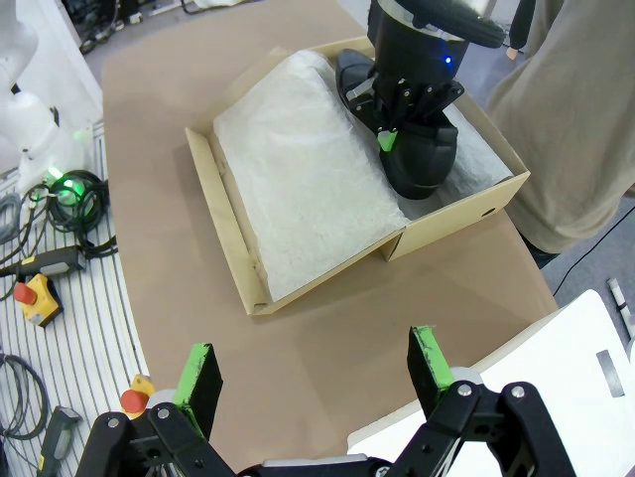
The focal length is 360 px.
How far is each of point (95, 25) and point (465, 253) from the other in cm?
315.2

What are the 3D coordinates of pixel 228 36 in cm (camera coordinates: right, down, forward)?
(-20.3, -47.7, 70.3)

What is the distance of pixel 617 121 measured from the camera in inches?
14.42

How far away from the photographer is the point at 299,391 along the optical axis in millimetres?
433

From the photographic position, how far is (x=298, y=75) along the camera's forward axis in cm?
48.8

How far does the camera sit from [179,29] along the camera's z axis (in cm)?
72.6

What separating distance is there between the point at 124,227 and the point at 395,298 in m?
0.432

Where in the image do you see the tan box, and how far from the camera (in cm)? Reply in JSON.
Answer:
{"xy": [224, 214], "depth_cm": 50.0}

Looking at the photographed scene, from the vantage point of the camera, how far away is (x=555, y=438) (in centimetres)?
6.7

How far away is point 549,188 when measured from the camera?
550 millimetres

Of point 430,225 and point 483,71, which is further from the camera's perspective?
point 483,71

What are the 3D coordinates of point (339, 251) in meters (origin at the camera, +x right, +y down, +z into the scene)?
(0.026, 0.007, 0.421)

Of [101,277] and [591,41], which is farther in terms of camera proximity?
[101,277]

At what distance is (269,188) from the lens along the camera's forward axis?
490 mm

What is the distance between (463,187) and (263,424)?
0.413 m

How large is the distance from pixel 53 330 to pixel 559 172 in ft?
3.331

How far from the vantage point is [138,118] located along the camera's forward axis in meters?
0.611

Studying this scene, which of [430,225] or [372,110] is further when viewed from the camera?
[430,225]
